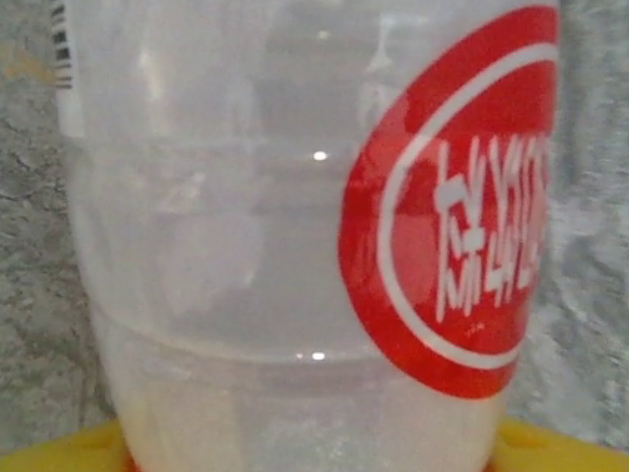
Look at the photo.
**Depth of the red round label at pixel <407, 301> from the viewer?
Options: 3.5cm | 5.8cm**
5.8cm

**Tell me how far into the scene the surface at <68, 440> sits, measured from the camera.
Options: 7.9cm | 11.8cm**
7.9cm

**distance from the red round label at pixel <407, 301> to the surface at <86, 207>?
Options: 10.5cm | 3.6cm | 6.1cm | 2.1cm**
3.6cm

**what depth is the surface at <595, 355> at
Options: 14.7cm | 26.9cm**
14.7cm

